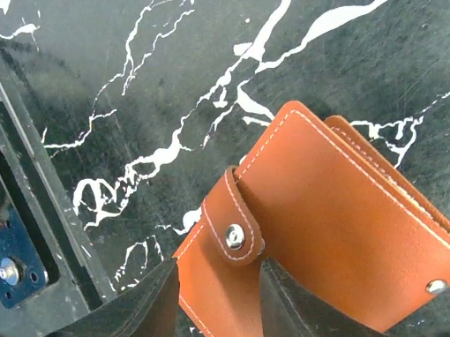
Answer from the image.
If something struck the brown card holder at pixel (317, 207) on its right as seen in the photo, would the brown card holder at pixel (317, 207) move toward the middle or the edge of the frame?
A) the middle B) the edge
A
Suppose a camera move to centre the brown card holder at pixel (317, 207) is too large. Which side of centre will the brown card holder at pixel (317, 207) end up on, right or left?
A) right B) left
B
